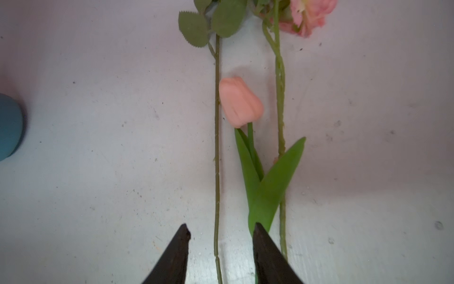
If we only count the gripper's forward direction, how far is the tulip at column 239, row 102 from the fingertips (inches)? 3.1
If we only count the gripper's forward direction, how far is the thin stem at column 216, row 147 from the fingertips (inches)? 3.5
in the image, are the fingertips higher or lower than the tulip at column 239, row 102 Lower
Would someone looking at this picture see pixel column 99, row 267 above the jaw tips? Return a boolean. False
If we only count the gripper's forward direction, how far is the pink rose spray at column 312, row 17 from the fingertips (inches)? 4.5
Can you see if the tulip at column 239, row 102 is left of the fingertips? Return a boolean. False
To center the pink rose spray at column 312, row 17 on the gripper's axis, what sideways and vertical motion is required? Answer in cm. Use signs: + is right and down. 8.3, -11.8
